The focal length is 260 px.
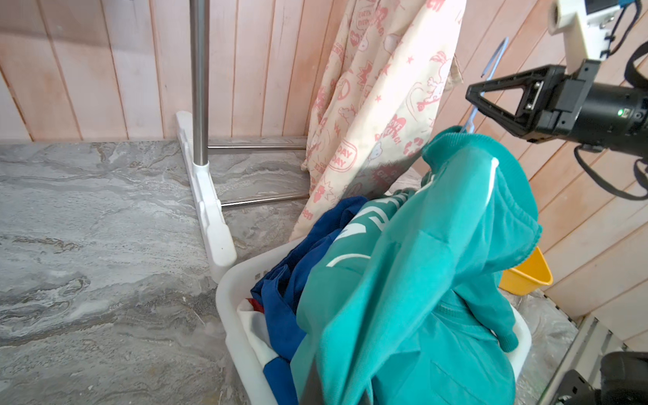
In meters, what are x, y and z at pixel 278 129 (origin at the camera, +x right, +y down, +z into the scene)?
(-0.126, -0.187, 0.726)

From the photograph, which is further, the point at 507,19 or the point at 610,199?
the point at 507,19

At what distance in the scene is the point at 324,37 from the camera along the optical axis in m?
0.635

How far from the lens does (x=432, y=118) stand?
0.995 feet

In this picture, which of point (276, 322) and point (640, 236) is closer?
point (276, 322)

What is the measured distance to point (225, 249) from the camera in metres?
0.367

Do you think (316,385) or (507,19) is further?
(507,19)

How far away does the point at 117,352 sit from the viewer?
0.951ft

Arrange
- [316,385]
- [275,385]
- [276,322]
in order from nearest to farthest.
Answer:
[316,385] < [275,385] < [276,322]

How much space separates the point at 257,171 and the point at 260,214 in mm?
123

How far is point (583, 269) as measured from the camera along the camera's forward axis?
569 mm

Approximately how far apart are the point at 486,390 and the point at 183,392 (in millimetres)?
306

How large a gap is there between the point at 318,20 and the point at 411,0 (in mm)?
414

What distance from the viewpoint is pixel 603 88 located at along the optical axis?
0.236 metres

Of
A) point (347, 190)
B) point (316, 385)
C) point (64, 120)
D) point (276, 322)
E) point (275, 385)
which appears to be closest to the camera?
point (316, 385)

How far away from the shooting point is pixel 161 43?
48.5 cm

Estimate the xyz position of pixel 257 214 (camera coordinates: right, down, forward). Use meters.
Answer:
(-0.122, 0.022, 0.484)

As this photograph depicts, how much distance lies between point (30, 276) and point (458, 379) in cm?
47.9

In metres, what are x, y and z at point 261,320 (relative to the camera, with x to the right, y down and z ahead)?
(-0.061, 0.108, 0.254)

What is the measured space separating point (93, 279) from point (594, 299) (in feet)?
3.066

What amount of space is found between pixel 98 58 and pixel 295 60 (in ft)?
1.216

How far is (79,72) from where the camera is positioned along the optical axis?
453mm

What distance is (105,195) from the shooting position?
0.425 metres
